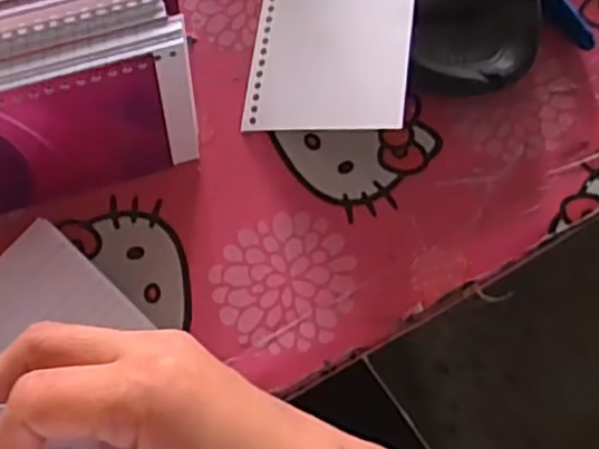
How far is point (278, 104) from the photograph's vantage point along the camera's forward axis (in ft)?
1.15

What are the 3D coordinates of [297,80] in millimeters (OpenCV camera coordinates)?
(-1, -71, 351)

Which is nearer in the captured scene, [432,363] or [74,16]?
[74,16]

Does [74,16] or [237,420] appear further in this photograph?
[74,16]

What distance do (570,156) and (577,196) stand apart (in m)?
0.02

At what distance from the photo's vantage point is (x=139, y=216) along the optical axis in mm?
337

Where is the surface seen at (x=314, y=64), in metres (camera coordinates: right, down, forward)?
(0.007, -0.079, 0.350)

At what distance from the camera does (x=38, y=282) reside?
30.0cm

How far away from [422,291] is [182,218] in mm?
117

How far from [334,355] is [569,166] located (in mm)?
151

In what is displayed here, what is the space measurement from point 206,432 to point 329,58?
20.2 centimetres

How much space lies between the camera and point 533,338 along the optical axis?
124.8 cm

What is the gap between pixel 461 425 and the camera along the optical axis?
117.7 centimetres

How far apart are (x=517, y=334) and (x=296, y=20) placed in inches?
38.91

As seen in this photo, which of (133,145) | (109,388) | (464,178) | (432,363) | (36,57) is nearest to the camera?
(109,388)

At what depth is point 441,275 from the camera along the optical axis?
0.35 m

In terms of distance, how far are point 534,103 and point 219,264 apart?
181 millimetres

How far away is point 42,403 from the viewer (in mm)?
205

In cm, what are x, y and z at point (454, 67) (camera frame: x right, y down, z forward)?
(7.6, -7.9, 36.1)

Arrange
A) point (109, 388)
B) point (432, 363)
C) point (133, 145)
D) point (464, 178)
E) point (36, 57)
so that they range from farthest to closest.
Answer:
point (432, 363)
point (464, 178)
point (133, 145)
point (36, 57)
point (109, 388)

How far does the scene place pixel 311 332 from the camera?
1.107ft

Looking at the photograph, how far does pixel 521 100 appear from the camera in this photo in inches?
14.82

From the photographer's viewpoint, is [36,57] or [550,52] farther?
[550,52]
